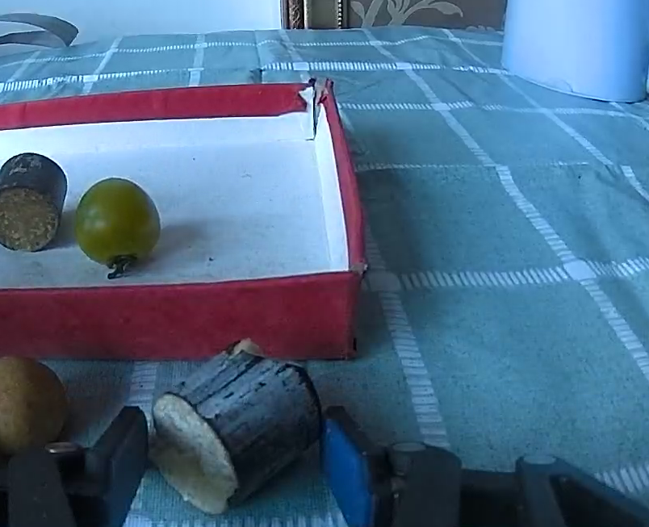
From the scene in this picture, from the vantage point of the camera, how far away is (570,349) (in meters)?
0.207

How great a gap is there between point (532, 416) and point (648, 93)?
0.461m

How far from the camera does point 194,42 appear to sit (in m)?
0.586

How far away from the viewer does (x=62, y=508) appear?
7.0 centimetres

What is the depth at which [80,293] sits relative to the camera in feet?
0.557

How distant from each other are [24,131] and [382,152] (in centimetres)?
21.5

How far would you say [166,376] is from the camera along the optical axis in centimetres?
18.7

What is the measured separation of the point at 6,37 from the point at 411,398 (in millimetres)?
610

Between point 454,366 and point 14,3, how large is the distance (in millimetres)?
752

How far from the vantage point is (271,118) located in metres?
0.338

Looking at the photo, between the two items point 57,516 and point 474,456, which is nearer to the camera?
point 57,516

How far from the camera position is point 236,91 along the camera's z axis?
0.332m

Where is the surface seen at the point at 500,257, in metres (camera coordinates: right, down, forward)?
(0.077, -0.003, 0.256)

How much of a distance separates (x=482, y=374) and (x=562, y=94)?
362 mm

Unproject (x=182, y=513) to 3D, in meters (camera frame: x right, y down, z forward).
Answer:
(-0.036, 0.066, 0.144)

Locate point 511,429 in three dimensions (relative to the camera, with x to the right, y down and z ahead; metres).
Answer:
(0.059, 0.050, 0.175)

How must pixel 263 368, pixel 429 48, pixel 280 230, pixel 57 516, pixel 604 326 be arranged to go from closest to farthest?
pixel 57 516
pixel 263 368
pixel 604 326
pixel 280 230
pixel 429 48

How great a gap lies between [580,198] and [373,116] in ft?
0.505

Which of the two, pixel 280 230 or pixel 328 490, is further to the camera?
pixel 280 230

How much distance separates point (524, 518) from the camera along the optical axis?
7.5cm

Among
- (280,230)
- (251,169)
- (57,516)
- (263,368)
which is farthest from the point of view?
(251,169)

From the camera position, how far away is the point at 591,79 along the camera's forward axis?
47.3cm

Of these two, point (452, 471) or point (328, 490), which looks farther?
point (328, 490)
